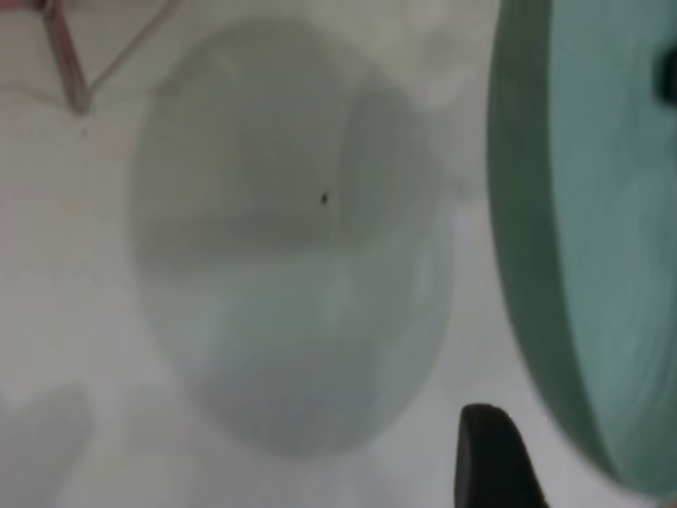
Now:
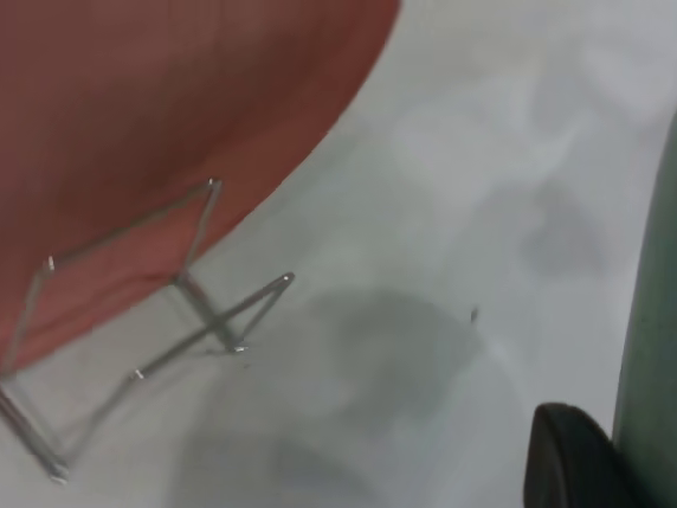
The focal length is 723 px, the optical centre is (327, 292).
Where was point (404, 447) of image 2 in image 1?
[211, 285]
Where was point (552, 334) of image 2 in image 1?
[383, 250]
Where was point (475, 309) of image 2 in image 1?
[325, 193]
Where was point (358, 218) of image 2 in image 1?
[250, 57]
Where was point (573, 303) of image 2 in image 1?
[411, 233]
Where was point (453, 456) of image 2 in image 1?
[254, 314]
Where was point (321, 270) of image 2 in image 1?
[195, 86]
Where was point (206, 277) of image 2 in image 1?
[72, 29]
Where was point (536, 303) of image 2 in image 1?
[380, 217]
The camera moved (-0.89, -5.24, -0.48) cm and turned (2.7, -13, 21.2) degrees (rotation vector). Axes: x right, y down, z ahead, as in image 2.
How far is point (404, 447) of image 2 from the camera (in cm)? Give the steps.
In image 1: (211, 285)
Lens distortion: small
Without the rotation = (211, 285) rotated by (-2.7, 13, -21.2) degrees = (384, 330)
Shift in y = 330 - 447 = -117 px
Pixels from centre = 330 - 292 = 38 px
Depth = (focal length * move down - pixels from centre * move ahead) / shift = (723 * (-5.24) - 38 * (-0.48)) / (-117) = (-3788.52 - (-18.24)) / (-117) = -3770.28 / (-117) = 32.2 cm
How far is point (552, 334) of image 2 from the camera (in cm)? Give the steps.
In image 1: (383, 250)
Lens distortion: small
Without the rotation = (383, 250) rotated by (-2.7, 13, -21.2) degrees = (536, 233)
Shift in y = 233 - 334 = -101 px
Pixels from centre = 233 - 292 = -59 px
Depth = (focal length * move down - pixels from centre * move ahead) / shift = (723 * (-5.24) - (-59) * (-0.48)) / (-101) = (-3788.52 - 28.32) / (-101) = -3816.84 / (-101) = 37.8 cm
